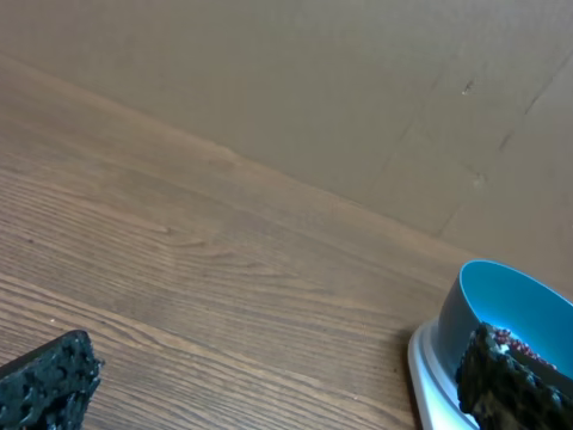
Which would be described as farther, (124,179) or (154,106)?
(154,106)

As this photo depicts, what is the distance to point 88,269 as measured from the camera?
0.310m

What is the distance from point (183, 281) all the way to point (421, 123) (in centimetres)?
43.0

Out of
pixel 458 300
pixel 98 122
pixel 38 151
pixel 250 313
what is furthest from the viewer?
pixel 98 122

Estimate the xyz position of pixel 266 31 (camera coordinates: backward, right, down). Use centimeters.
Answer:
(-53.7, -2.7, -25.4)

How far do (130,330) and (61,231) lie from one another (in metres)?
0.119

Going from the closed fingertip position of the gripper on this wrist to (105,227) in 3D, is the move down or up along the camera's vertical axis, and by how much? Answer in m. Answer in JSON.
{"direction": "up", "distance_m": 0.022}

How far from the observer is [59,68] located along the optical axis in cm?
57.5

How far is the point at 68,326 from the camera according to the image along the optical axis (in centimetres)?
26.3

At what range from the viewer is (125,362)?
25.8cm

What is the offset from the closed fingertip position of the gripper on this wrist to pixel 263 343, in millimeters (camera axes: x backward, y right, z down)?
(-223, -18, 71)

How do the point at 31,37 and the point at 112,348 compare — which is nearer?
the point at 112,348

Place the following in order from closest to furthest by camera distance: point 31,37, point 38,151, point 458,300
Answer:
point 458,300
point 38,151
point 31,37

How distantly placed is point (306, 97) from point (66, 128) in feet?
1.060

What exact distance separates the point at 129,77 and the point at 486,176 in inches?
22.56

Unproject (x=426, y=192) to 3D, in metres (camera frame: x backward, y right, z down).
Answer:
(-0.635, 0.230, -0.036)

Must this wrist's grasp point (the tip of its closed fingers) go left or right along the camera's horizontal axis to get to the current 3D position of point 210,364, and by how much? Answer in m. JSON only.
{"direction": "left", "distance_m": 0.055}

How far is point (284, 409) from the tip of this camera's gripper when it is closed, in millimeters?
210

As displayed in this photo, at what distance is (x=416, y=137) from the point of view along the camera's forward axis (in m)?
0.594

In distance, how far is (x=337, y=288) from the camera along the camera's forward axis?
422mm

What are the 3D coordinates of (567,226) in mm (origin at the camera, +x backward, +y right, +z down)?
(-648, 475, 19)

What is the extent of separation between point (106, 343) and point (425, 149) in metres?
0.515

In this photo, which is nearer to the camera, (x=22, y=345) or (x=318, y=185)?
(x=22, y=345)

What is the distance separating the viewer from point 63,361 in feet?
0.273

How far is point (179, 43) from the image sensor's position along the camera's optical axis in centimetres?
54.9

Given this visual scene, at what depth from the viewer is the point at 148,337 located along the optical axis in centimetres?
28.0

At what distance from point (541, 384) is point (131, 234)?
0.349 m
